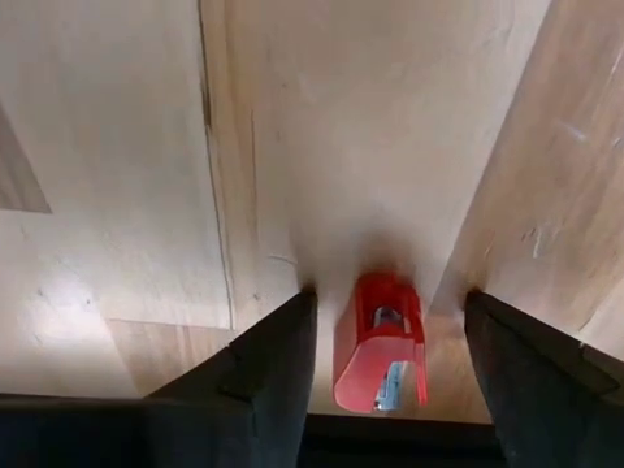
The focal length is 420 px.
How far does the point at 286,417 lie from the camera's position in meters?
0.08

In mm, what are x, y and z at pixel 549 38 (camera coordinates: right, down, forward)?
(36, -29, 59)

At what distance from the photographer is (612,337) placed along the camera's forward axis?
10.1 centimetres

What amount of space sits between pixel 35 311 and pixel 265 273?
0.06 meters

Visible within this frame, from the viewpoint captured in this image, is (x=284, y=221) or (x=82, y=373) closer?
(x=284, y=221)

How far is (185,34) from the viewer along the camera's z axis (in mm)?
66

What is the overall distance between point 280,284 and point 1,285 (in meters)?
0.07

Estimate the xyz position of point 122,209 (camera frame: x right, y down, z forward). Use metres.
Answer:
(-0.038, -0.005, 0.090)

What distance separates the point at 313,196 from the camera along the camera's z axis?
8.3 cm

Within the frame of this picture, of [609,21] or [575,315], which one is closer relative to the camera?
[609,21]

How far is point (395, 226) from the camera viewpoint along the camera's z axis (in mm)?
85

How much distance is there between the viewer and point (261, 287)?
0.10 metres

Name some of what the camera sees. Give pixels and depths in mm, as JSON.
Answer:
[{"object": "red staple remover", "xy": [378, 341], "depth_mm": 85}]

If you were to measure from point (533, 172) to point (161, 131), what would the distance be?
0.07 meters

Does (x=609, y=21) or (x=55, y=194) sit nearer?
(x=609, y=21)

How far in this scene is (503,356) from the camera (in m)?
0.08

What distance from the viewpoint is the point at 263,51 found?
2.60 inches

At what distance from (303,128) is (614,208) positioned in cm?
6.2
